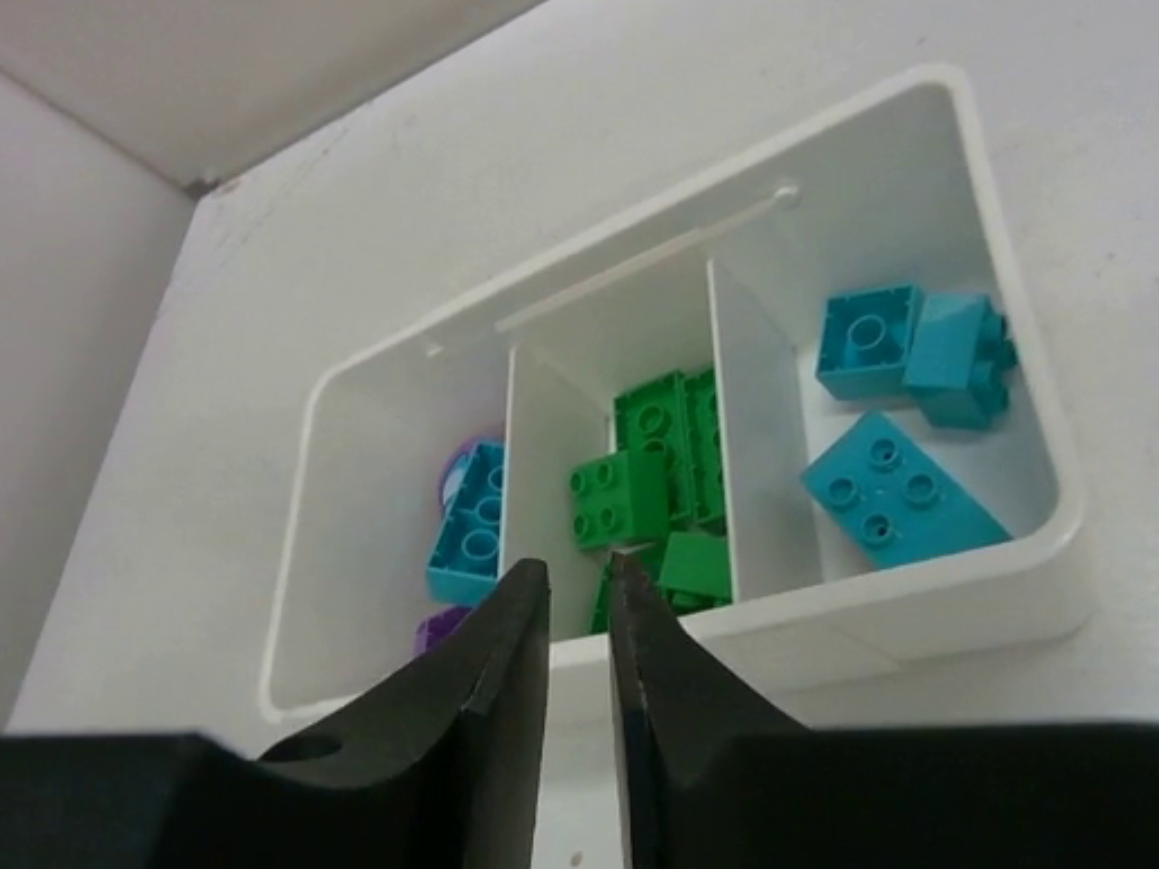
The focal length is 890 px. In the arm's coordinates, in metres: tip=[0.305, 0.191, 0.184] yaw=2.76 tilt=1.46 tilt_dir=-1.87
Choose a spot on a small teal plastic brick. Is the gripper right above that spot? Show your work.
Small teal plastic brick: at (899, 505)
Spot straight below the gripper: (920, 758)
Error right in the image ≈ 0.022 m (as if seen from straight overhead; perspective puts the point's pixel left of the landing spot)
Error up in the image ≈ 0.056 m
Image right, in the arm's axes = (cos(yaw), sin(yaw)) = (cos(2.76), sin(2.76)) = (-0.928, 0.372)
Image up, in the arm's axes = (-sin(yaw), cos(yaw)) = (-0.372, -0.928)
Move = error right * image right + error up * image up = 0.022 * (-0.928, 0.372) + 0.056 * (-0.372, -0.928) = (-0.041, -0.044) m
New position = tip + move = (0.305, 0.191) + (-0.041, -0.044) = (0.264, 0.147) m
Length of the move = sqrt((-0.041)^2 + (-0.044)^2) = 0.060 m
Lined up (within 0.02 m)? 0.060 >= 0.02, so no
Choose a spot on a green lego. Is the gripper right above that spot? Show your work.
Green lego: at (617, 489)
Spot straight below the gripper: (920, 758)
Error right in the image ≈ -0.075 m
Error up in the image ≈ 0.097 m
Image right, in the arm's axes = (cos(yaw), sin(yaw)) = (cos(2.76), sin(2.76)) = (-0.928, 0.372)
Image up, in the arm's axes = (-sin(yaw), cos(yaw)) = (-0.372, -0.928)
Move = error right * image right + error up * image up = -0.075 * (-0.928, 0.372) + 0.097 * (-0.372, -0.928) = (0.034, -0.118) m
New position = tip + move = (0.305, 0.191) + (0.034, -0.118) = (0.339, 0.073) m
Length of the move = sqrt(0.034^2 + (-0.118)^2) = 0.123 m
Lined up (within 0.02 m)? 0.123 >= 0.02, so no
